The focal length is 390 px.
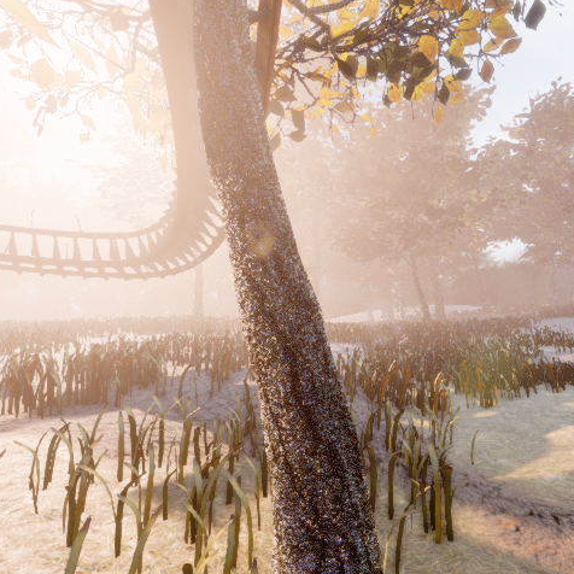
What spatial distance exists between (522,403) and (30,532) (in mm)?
11427

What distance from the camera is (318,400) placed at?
278 cm

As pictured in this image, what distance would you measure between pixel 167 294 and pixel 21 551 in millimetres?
57632

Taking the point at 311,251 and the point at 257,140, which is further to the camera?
the point at 311,251

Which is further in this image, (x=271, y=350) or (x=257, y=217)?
(x=257, y=217)

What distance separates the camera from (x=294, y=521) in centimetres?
261

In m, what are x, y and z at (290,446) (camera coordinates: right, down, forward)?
(0.03, 1.10, 2.72)

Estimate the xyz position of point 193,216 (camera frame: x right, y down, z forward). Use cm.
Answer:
(-289, -224, 1224)

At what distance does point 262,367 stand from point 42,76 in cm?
587

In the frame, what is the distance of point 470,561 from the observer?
4127 mm

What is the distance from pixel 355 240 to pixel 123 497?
41.2 m

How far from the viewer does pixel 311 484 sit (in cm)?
265

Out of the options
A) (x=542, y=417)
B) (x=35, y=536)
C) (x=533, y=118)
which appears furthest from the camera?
(x=533, y=118)

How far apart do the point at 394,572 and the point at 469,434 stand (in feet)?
17.8

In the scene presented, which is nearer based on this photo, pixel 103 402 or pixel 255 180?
pixel 255 180

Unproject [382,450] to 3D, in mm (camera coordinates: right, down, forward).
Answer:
(1829, 3072, 7288)

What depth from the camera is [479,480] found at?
19.9 ft

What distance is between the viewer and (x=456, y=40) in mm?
8482

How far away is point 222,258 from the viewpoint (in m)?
67.3

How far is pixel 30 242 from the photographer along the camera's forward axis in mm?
73539

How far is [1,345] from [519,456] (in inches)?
845

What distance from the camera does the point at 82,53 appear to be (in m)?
7.82

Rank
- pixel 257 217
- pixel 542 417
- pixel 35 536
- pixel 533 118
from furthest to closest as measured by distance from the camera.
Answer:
pixel 533 118, pixel 542 417, pixel 35 536, pixel 257 217
